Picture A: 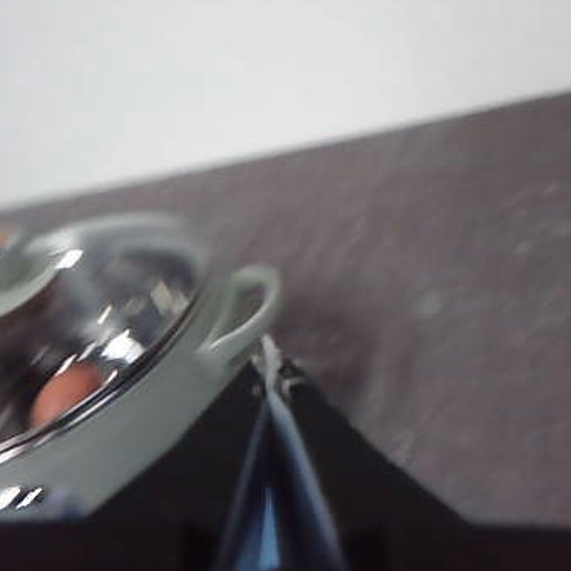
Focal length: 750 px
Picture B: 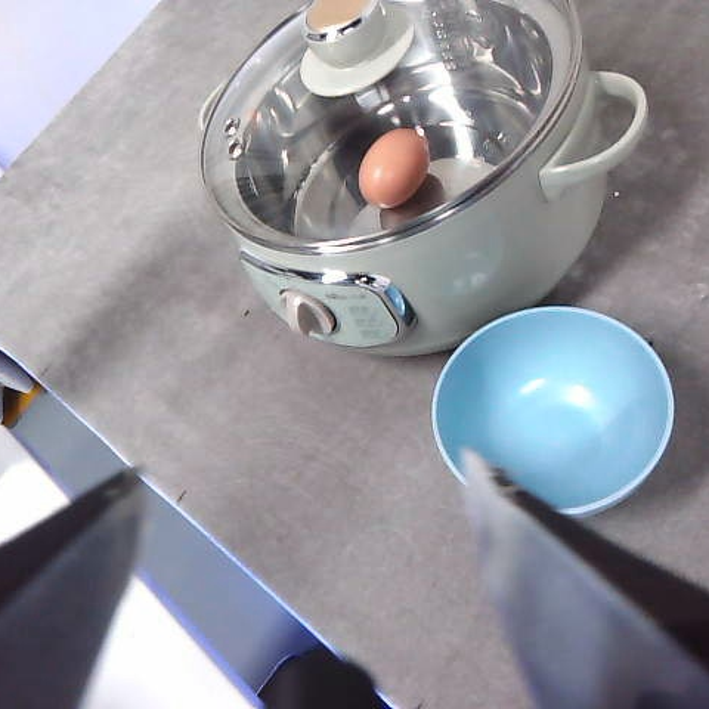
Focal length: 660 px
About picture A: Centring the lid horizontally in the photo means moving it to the right.
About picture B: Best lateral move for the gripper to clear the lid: left.
